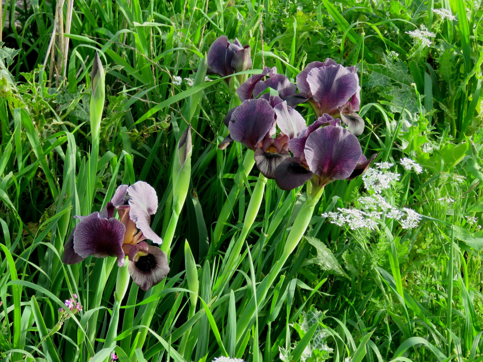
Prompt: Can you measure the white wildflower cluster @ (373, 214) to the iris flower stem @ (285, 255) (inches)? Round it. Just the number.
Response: 5

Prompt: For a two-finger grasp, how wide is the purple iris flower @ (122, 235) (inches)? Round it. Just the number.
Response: 3

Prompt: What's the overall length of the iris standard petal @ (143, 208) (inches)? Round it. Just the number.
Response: 2

